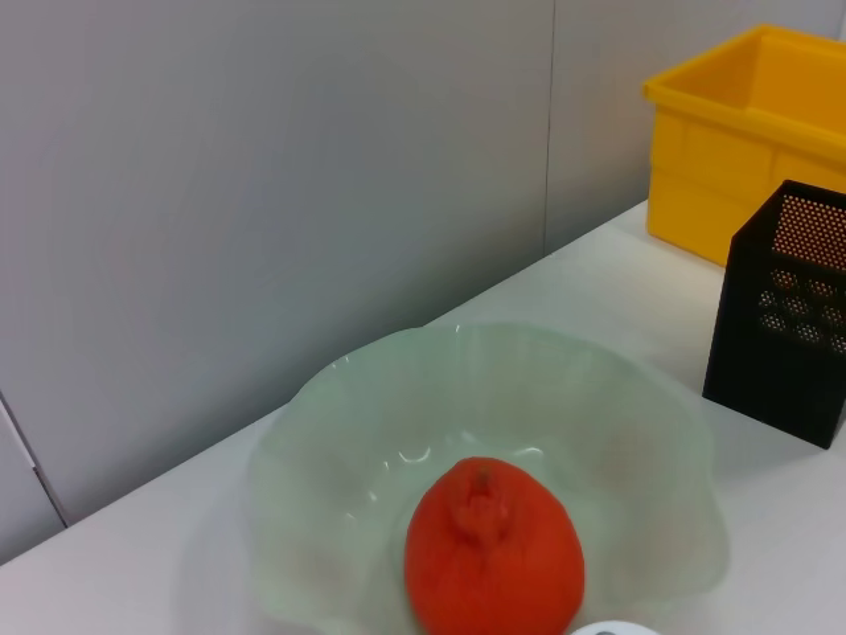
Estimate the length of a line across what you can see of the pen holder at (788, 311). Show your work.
True size ~ 13.0 cm
Opposite edges: (769, 425), (811, 186)
Apparent size = sqrt((811 - 769)**2 + (425 - 186)**2) = 243 px
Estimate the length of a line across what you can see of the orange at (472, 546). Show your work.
True size ~ 7.7 cm
Opposite edges: (406, 546), (579, 546)
Apparent size = 579 - 406 = 173 px
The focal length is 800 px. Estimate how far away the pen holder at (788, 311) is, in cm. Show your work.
Distance = focal length * true size / apparent size = 800 * 13.0 / 243 = 42.8 cm
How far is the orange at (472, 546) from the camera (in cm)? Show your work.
Distance = focal length * true size / apparent size = 800 * 7.7 / 173 = 35.6 cm
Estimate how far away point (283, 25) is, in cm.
41.2
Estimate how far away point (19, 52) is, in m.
0.340
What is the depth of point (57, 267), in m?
0.394
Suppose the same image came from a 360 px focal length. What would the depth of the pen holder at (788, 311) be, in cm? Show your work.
Distance = focal length * true size / apparent size = 360 * 13.0 / 243 = 19.3 cm
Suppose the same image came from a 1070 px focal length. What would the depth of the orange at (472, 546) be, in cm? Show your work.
Distance = focal length * true size / apparent size = 1070 * 7.7 / 173 = 47.6 cm
